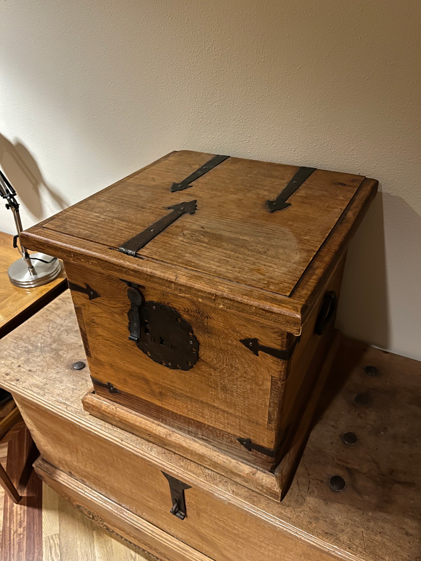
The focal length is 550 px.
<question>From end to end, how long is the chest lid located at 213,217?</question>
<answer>52.8 cm.</answer>
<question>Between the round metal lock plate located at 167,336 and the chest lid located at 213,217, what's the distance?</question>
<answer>21.9 cm.</answer>
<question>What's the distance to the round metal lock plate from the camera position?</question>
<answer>92.9 cm.</answer>
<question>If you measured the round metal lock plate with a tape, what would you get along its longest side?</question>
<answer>13.4 cm.</answer>
